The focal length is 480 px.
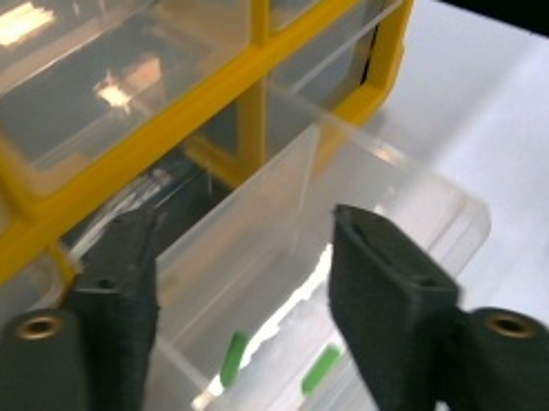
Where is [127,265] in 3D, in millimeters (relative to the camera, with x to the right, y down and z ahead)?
(-25, 10, 79)

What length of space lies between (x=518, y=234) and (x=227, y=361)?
18.7cm

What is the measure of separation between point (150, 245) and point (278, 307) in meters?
0.186

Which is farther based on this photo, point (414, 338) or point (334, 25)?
point (334, 25)

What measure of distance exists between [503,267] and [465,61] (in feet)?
0.608

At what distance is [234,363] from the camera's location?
236 mm

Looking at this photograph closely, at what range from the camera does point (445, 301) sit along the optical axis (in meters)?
0.077

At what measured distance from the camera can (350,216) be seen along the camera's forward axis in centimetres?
10.2

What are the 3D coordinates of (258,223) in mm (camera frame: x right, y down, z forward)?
(-8, 8, 227)

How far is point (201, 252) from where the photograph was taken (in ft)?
0.639

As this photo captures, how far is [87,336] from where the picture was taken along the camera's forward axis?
0.232ft

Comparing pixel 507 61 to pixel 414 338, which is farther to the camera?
pixel 507 61

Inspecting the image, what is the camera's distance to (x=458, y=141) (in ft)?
1.145

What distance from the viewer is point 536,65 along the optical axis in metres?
0.402

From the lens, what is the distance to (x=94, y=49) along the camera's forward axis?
0.144 meters

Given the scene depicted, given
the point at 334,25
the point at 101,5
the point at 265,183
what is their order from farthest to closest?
the point at 334,25 → the point at 265,183 → the point at 101,5

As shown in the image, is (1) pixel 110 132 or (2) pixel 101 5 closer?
(2) pixel 101 5

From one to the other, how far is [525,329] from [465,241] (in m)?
0.112

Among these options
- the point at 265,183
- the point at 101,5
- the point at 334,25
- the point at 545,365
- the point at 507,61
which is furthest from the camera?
the point at 507,61

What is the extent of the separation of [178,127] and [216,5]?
0.155ft

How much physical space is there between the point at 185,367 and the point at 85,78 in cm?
9.4

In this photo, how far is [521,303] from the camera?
27.8 centimetres

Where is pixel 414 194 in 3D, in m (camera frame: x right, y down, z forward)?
(0.054, -0.004, 0.201)
